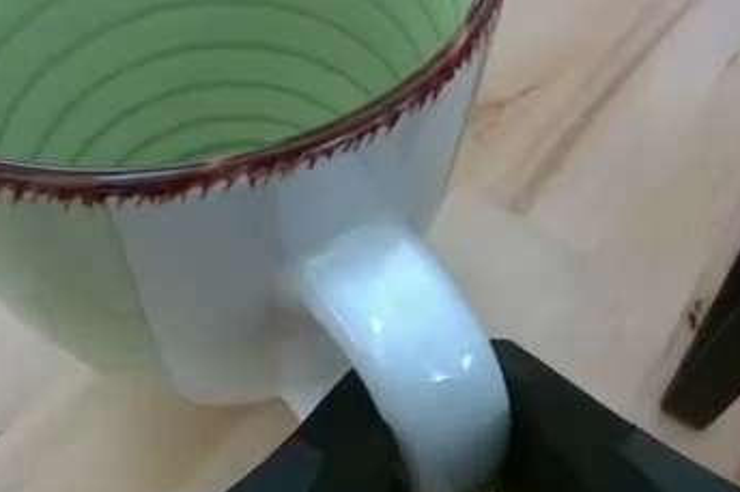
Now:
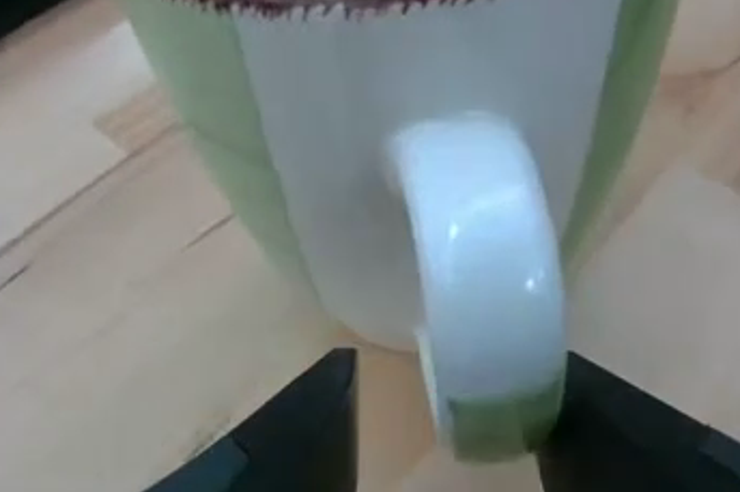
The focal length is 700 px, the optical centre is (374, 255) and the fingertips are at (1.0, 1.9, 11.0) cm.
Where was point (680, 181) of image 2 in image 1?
[466, 204]
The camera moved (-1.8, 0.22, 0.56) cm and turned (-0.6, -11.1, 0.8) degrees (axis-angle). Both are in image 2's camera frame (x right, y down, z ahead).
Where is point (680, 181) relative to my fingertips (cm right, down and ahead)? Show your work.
Same point in image 1: (466, 204)
Lens distortion: small
Without the rotation = (466, 204) rotated by (0.6, 11.1, -0.8) degrees = (609, 192)
Shift in x = 609 - 680 = -71 px
Pixels from centre = 609 - 374 = 235 px
Depth = (focal length * move right - pixels from centre * move ahead) / shift = (700 * (-1.8) - 235 * 0.56) / (-71) = (-1260 - 131.6) / (-71) = -1391.6 / (-71) = 19.6 cm
Right of the camera = (x - centre x) * depth / focal length = (680 - 374) * 19.6 / 700 = 8.6 cm
Down from the camera = (y - centre y) * depth / focal length = (181 - 255) * 19.6 / 700 = -2.1 cm
Offset = (right, down, depth) - fingertips = (8.6, -2.1, 19.6) - (1.0, 1.9, 11.0) = (7.6, -4.0, 8.6) cm
Between the fingers? no
